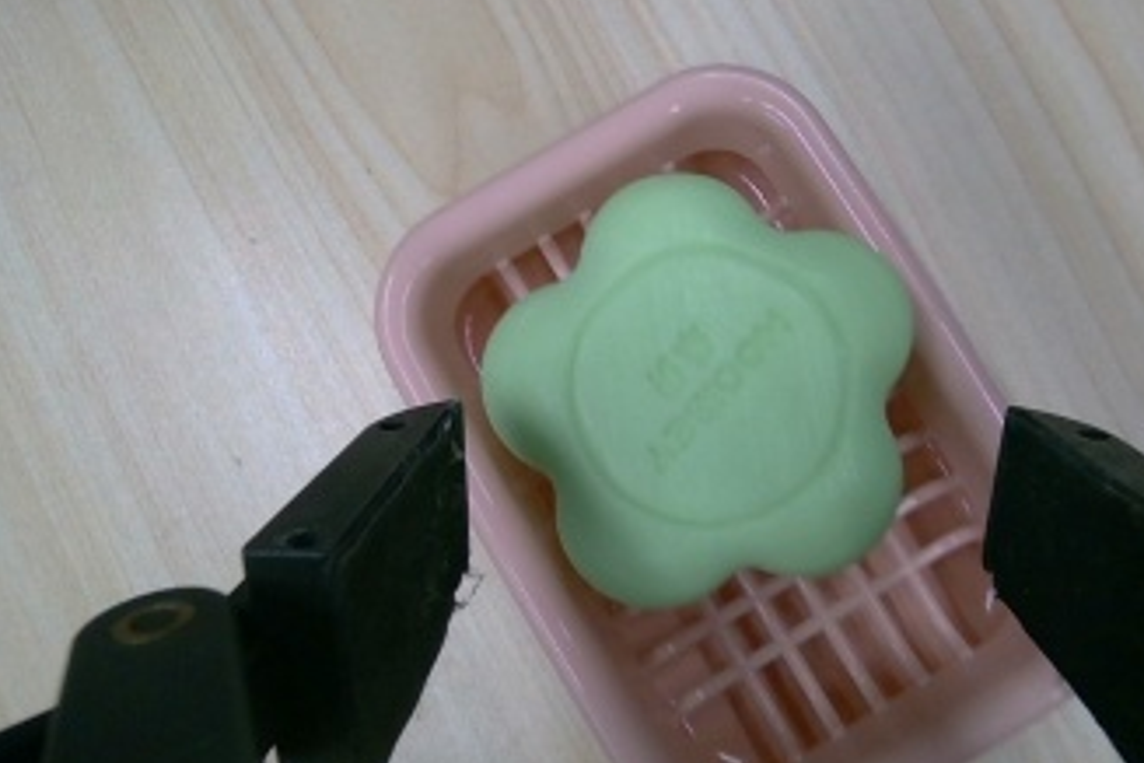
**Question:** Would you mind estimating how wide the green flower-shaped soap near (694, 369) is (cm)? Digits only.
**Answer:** 5.8

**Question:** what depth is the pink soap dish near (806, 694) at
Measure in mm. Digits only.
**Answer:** 140

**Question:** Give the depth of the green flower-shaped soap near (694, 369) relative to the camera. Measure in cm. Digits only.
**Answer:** 10.5

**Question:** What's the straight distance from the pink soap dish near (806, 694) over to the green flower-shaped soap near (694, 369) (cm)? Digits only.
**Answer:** 7.2

